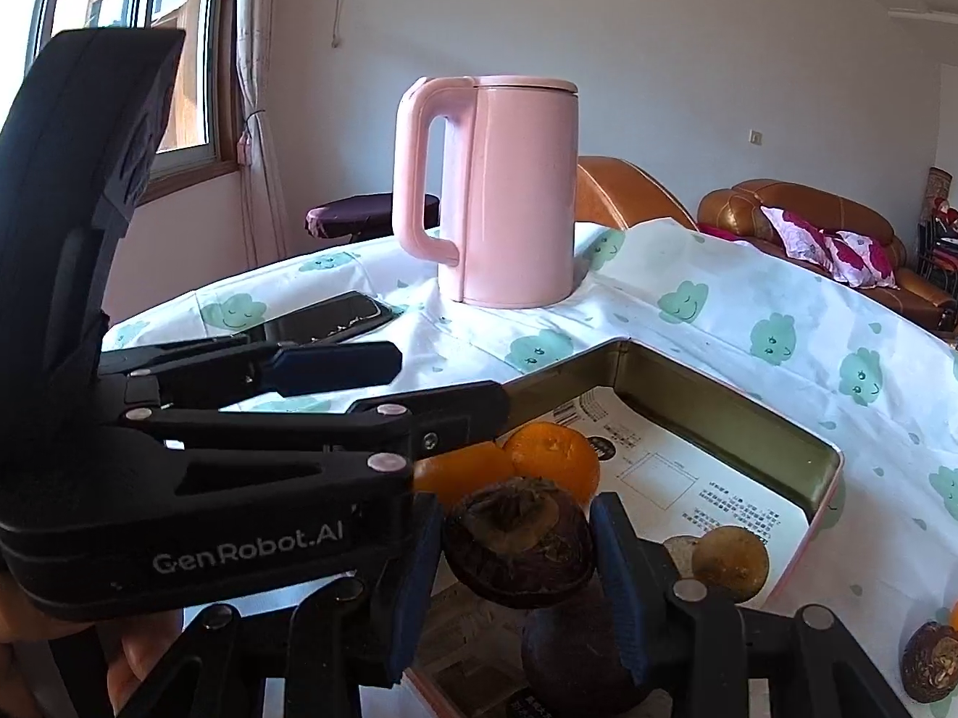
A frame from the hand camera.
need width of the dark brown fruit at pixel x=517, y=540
approximately 3.6 cm
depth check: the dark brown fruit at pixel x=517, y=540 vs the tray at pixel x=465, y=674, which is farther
the tray
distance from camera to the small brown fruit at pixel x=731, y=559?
approximately 12.0 cm
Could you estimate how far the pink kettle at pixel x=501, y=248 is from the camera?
approximately 38.2 cm
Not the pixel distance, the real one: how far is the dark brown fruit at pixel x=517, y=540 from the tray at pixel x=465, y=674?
approximately 7.3 cm
